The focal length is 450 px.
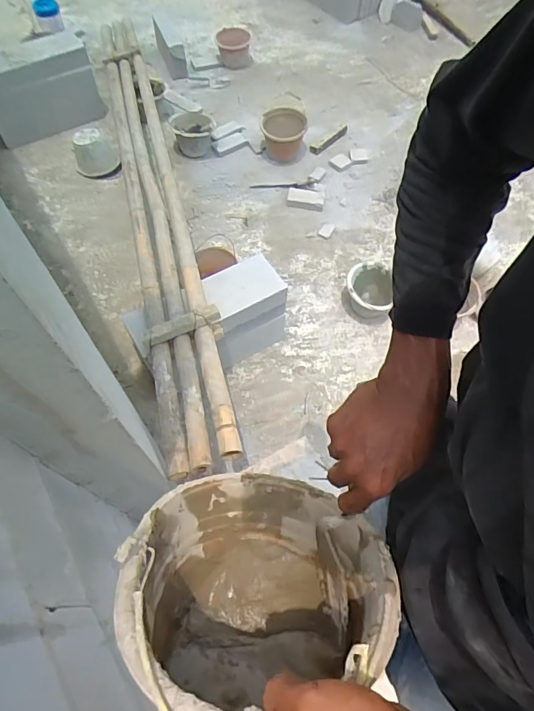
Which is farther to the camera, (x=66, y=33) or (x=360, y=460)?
(x=66, y=33)

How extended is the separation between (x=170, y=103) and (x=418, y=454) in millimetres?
2150

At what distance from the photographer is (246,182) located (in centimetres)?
222.7

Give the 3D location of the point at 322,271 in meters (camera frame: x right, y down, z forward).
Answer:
(0.270, -0.406, 2.188)

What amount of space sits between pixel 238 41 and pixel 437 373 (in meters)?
2.325

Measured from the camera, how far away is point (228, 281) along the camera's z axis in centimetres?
162.0

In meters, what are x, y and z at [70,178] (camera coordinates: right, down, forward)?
(-0.859, -0.772, 1.965)

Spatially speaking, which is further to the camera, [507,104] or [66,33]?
[66,33]

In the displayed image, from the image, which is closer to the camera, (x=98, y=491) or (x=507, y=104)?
(x=507, y=104)

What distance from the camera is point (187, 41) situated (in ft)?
6.773

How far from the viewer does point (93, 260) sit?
1.917 meters

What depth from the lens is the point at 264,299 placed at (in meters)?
1.639

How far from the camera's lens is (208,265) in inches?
71.02

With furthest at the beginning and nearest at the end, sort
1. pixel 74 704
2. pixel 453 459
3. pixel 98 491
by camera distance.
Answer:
pixel 98 491, pixel 74 704, pixel 453 459

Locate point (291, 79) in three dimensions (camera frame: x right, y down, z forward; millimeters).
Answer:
(131, -1473, 2405)

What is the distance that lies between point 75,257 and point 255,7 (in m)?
1.499

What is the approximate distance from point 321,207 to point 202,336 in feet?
4.063

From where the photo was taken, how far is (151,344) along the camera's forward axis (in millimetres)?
1405

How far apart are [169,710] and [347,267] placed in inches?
83.02

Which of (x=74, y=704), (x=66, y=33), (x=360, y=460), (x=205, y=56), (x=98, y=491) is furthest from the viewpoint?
(x=205, y=56)

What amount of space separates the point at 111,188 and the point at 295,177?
0.938 meters

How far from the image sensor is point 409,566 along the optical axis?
1.424 feet

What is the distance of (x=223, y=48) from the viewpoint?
2085 millimetres
